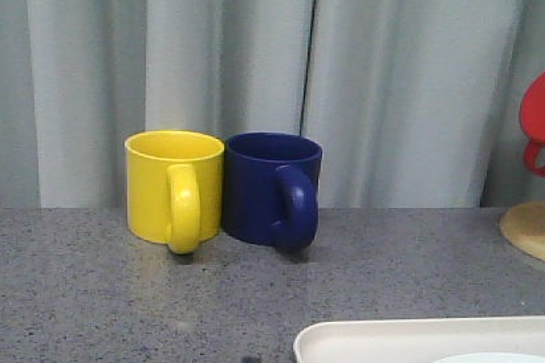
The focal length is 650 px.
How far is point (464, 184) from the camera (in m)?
0.68
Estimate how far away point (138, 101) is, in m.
0.63
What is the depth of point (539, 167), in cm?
57.5
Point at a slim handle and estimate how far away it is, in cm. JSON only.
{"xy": [184, 229], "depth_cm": 52.8}
